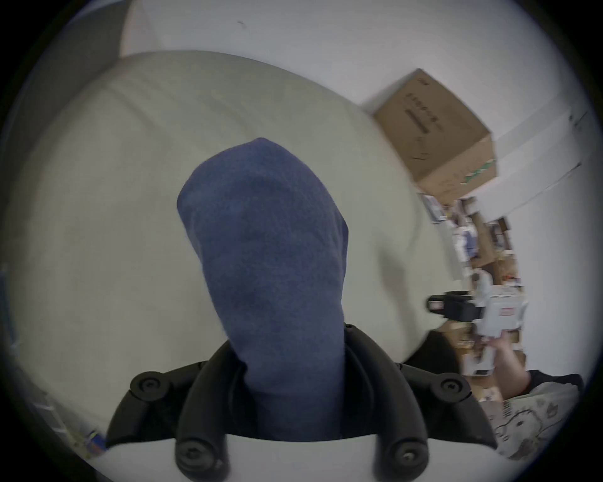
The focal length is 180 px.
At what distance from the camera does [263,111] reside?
1.195ft

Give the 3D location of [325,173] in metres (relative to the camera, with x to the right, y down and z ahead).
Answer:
(0.052, -0.151, 0.375)

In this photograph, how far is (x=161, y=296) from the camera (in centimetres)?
15.8

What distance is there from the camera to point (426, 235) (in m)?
0.564

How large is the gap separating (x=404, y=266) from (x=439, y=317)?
262 mm

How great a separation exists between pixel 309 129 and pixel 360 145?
0.757 feet

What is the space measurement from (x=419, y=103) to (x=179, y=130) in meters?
1.098

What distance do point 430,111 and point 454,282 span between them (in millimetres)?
860

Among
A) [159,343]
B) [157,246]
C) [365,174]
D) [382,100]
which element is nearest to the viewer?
[159,343]

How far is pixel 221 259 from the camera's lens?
0.069m

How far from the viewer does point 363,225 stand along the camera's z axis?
372 millimetres

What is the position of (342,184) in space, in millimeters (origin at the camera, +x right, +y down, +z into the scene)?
(93, -131, 391)

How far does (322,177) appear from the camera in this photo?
36.5 cm

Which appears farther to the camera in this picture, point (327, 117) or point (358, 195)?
point (327, 117)

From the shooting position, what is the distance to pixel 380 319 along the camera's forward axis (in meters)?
0.305

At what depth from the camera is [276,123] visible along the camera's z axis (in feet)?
1.201

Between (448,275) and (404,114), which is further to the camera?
(404,114)

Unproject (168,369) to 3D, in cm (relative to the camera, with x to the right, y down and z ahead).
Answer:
(-15.1, 14.5, 12.9)

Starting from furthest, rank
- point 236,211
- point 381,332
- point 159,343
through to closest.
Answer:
1. point 381,332
2. point 159,343
3. point 236,211

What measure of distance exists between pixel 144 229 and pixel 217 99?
1.172ft

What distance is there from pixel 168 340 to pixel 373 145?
0.826m

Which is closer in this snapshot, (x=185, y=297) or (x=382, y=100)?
(x=185, y=297)

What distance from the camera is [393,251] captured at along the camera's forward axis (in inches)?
15.80
